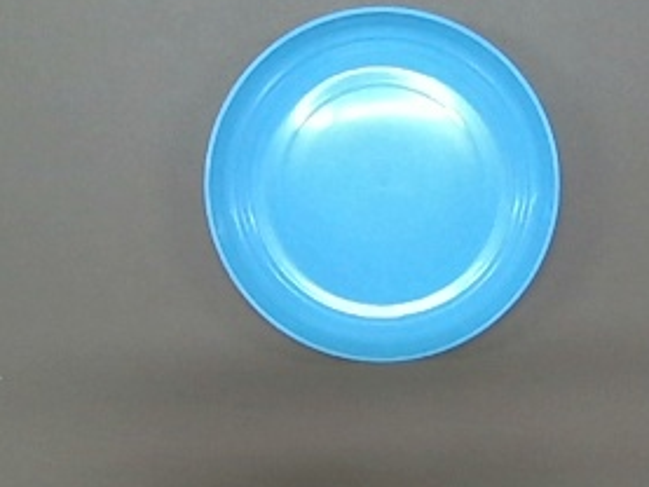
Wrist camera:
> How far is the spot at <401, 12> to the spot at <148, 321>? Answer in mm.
231 mm
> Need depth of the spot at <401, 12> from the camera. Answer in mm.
496 mm
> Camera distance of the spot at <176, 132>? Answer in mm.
534 mm
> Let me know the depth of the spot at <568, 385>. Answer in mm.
535 mm
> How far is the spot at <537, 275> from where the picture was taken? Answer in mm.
530 mm
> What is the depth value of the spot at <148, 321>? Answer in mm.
545 mm
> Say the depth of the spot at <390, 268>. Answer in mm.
526 mm
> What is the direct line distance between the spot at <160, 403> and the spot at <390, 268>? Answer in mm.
161 mm
